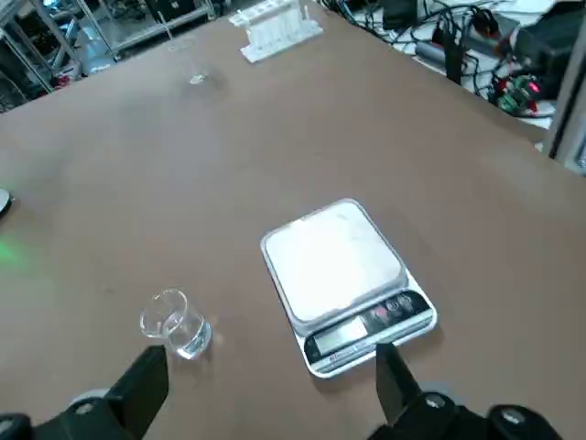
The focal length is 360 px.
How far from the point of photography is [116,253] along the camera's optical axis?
0.59m

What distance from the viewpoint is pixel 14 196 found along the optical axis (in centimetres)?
80.5

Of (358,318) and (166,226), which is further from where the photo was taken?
(166,226)

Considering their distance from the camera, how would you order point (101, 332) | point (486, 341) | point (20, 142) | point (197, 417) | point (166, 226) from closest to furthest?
1. point (486, 341)
2. point (197, 417)
3. point (101, 332)
4. point (166, 226)
5. point (20, 142)

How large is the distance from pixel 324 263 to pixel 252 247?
0.14 meters

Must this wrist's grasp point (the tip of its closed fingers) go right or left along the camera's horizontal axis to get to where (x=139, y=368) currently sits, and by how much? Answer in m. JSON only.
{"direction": "left", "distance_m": 0.044}

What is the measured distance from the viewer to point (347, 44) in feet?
2.89

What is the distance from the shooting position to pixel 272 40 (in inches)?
37.63

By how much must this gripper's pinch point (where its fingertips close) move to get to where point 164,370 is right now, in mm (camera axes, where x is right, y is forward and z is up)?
(-43, -17, -4)

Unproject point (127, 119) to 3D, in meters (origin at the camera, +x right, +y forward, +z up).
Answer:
(-0.433, 0.918, 0.265)

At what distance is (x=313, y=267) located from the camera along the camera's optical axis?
0.42 metres

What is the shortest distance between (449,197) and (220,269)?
337 mm

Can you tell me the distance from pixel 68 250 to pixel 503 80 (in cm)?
82.5

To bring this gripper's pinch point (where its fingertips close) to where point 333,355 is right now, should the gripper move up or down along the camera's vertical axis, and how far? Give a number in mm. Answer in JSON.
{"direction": "down", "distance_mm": 84}

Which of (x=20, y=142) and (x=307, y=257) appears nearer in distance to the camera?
(x=307, y=257)

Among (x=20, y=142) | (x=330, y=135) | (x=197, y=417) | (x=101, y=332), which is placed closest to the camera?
(x=197, y=417)

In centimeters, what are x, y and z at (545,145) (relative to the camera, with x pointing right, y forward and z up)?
(34.4, 48.2, 10.4)

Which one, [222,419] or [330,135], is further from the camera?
[330,135]

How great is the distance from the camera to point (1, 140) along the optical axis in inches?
41.04

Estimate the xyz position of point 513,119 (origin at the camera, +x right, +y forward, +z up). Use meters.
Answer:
(0.346, 0.556, 0.161)

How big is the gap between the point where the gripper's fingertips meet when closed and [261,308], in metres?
0.30

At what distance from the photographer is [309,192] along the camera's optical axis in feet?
1.85

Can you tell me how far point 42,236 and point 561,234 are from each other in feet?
2.75

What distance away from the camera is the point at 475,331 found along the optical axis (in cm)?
36.7

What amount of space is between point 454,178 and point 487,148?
79 millimetres

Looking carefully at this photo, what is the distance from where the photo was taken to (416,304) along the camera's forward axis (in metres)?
0.38

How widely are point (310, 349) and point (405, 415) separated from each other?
29.9 cm
